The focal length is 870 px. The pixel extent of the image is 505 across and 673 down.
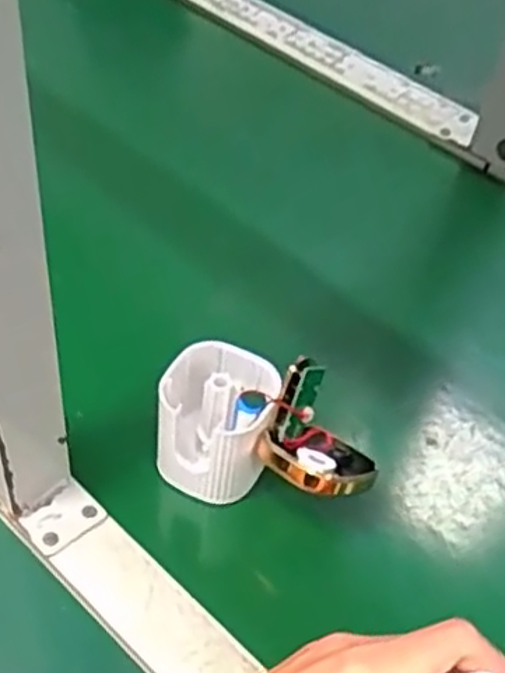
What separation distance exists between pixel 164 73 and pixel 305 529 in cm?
47.1

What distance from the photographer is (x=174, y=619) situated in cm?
39.9

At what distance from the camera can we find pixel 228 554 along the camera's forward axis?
489 millimetres

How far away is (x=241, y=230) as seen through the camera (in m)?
0.648

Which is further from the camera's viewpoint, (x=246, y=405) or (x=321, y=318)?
(x=321, y=318)

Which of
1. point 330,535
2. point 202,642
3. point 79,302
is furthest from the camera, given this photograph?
point 79,302

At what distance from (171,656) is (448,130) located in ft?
1.589

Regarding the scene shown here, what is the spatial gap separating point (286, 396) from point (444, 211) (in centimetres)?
32.4

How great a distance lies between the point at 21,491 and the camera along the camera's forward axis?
0.427 m

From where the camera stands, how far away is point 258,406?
42.8cm

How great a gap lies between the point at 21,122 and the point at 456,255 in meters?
0.457

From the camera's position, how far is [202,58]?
0.808 m

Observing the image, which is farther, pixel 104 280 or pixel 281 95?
pixel 281 95

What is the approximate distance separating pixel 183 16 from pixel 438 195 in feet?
0.934

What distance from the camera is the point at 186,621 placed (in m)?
0.399

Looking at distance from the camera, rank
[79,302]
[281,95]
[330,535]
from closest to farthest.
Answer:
[330,535], [79,302], [281,95]

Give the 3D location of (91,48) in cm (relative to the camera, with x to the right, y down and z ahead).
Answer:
(-14.2, -24.7, 79.2)

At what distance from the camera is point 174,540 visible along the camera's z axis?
482mm

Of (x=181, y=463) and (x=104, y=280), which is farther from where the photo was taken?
(x=104, y=280)

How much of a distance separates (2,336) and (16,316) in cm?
1.1

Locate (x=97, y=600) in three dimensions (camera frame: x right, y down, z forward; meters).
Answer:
(-0.074, 0.127, 0.402)

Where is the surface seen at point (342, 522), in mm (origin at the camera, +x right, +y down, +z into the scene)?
(50, 105, 486)

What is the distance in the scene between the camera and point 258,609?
1.636 ft
